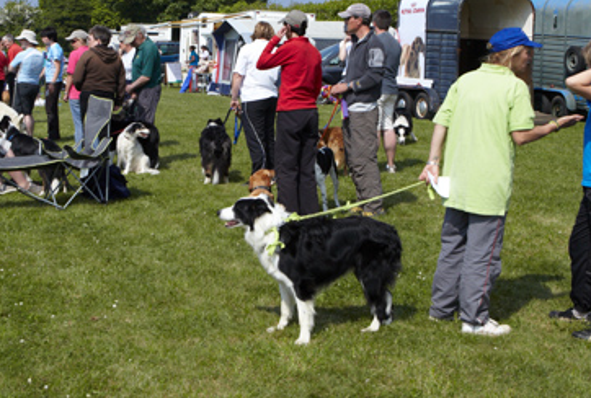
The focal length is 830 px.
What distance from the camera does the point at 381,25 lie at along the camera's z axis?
779 cm

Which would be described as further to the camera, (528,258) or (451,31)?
(451,31)

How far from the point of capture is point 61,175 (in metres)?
8.51

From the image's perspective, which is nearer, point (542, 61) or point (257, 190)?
point (257, 190)

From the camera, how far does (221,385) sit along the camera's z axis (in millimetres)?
4175

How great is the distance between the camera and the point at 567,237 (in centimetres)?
737

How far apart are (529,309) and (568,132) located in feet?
31.3

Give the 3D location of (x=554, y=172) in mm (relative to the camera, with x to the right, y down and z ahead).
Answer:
(3144, -354, 10467)

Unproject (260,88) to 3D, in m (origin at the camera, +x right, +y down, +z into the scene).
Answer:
(-0.32, -1.01, 7.53)

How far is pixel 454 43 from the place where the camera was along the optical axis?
1596 cm

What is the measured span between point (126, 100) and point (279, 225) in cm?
576

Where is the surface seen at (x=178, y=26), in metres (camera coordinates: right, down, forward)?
(-4.71, -6.95, 32.84)

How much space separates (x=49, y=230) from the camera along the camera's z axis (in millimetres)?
7254

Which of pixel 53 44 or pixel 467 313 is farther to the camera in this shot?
pixel 53 44

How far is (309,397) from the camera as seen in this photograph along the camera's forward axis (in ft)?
13.4

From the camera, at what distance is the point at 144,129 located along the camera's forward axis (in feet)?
32.3

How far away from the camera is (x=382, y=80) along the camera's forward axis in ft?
24.5

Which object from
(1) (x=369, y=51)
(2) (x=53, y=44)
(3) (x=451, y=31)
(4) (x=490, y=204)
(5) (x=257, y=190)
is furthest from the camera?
(3) (x=451, y=31)

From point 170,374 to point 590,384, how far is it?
2.07 meters

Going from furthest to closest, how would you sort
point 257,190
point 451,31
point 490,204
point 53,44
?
point 451,31 > point 53,44 > point 257,190 > point 490,204

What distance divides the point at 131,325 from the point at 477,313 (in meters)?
2.00

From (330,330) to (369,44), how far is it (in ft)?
10.0

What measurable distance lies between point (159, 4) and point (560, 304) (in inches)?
2006
